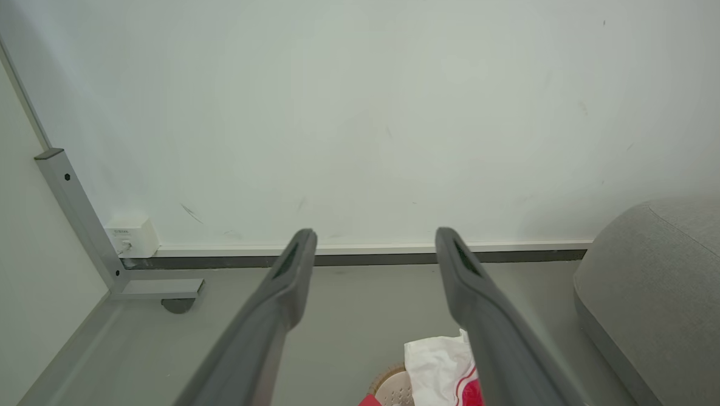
Compare the depth of the spot at pixel column 156, row 307 and the spot at pixel column 234, row 265; which is closer to the camera?
spot at pixel column 156, row 307

Taking depth into account, what's the distance between the spot at pixel column 571, row 19 and the spot at pixel column 58, row 36? (in m) Round it.
0.97

Give me the direct distance from the spot at pixel column 234, row 265 to the spot at pixel column 54, row 246. (in m) Round it.
0.37

how far between the spot at pixel column 156, row 307 and the spot at pixel column 619, row 324
(in m) Round it.
0.98

I'd like the distance from the camera to the spot at pixel column 619, row 324. (in m) Round it.
0.49

What's the distance from my viewpoint to the spot at pixel column 48, row 357? (in m) Round it.
0.48

